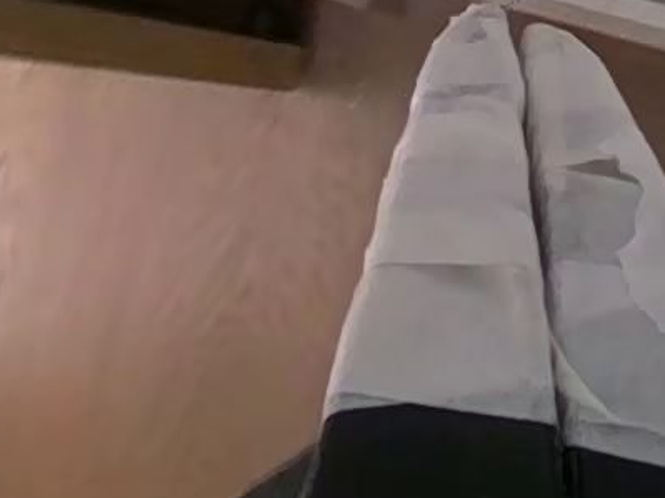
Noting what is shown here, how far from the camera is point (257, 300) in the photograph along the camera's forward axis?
3.693 feet

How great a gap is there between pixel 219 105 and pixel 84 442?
45.8cm

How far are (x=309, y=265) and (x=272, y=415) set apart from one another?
0.550ft

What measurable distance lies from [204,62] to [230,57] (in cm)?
3.5

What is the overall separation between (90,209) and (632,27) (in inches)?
27.78

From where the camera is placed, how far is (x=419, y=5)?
0.954m

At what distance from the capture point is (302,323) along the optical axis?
42.97 inches

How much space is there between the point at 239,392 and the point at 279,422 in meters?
0.058

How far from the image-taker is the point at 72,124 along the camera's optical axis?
1.266m

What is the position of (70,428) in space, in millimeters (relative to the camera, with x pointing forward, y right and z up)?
(1338, -308, -209)

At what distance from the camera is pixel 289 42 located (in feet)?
3.370

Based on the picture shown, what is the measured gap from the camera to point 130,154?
3.977ft

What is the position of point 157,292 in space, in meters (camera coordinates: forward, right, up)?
(1.213, -0.191, -0.044)

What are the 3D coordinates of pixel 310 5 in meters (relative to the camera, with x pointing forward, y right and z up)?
(1.027, -0.021, 0.236)

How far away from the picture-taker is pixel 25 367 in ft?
4.507

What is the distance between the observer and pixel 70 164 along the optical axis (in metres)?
1.279

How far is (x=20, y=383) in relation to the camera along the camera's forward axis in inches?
54.59
